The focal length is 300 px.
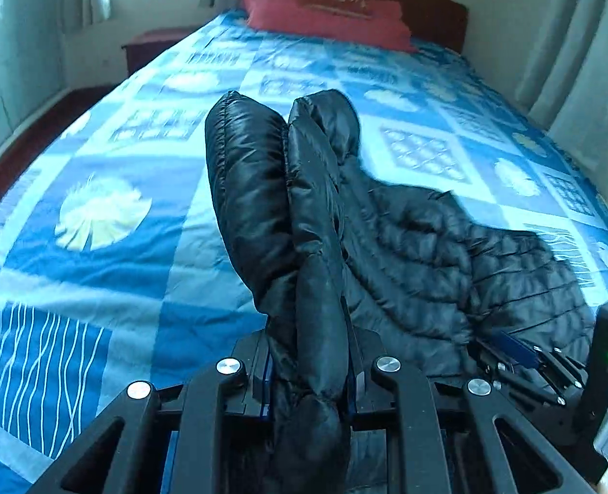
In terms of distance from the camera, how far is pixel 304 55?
2.655 ft

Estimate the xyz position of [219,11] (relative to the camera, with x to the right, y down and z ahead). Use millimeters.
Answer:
(-483, -1301, 1219)

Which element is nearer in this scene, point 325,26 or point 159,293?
point 159,293

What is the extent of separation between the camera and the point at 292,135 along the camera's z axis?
0.134 meters

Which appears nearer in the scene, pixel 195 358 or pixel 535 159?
pixel 195 358

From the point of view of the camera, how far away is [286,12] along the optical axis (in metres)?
1.017

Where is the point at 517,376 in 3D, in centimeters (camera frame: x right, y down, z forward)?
(14.7, 9.2, 15.2)

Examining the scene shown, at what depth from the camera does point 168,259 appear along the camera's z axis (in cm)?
28.0

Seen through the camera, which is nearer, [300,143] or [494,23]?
[300,143]

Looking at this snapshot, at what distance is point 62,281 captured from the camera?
0.236 metres

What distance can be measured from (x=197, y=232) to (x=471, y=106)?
0.918m

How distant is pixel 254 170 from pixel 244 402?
3.67 inches

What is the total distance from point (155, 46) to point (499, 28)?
1820 millimetres

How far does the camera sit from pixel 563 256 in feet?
1.279

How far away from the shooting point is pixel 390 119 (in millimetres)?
573

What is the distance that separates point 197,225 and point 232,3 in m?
1.599

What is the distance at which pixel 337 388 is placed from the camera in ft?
0.267
